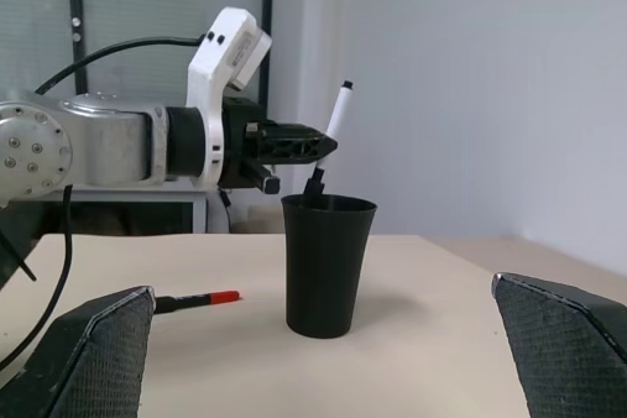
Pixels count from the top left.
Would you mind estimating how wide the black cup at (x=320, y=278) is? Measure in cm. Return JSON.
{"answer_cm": 6.5}
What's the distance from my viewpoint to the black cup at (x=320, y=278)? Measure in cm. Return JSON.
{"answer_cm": 40.7}
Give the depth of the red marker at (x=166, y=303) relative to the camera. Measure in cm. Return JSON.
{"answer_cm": 45.9}
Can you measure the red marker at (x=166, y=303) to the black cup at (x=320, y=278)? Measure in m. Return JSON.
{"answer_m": 0.152}
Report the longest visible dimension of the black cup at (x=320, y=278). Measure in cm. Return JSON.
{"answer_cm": 13.1}
